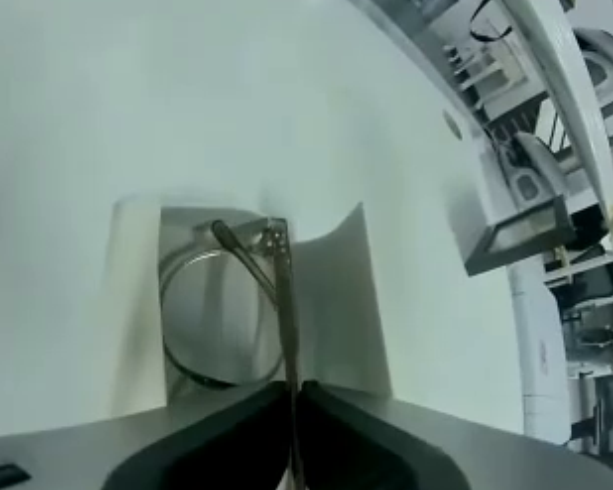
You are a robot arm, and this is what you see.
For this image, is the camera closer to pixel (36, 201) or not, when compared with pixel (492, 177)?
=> Yes
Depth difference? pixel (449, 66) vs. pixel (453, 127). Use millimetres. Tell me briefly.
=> By about 2832 millimetres.
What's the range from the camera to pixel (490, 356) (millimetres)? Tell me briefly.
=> Roughly 275 millimetres from the viewpoint.
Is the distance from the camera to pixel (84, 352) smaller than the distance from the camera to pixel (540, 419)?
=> Yes
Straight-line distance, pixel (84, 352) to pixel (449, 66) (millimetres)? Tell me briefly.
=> Roughly 4392 millimetres.
